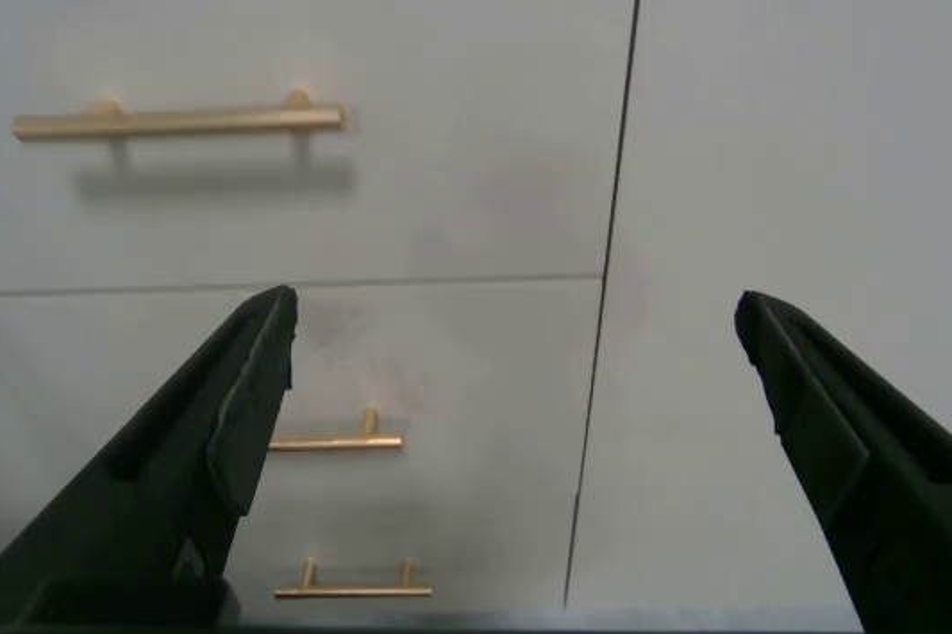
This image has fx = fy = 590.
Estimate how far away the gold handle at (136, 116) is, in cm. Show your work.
Real span ≈ 13.7 cm
Endpoints: (14, 121), (341, 110)
Apparent span = √((341 - 14)² + (121 - 110)²) = 327 px
Distance from the camera = focal length · real span / apparent span = 590 · 13.7 / 327 = 24.7 cm
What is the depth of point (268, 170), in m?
0.290
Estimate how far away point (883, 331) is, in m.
0.382
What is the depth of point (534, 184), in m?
0.303
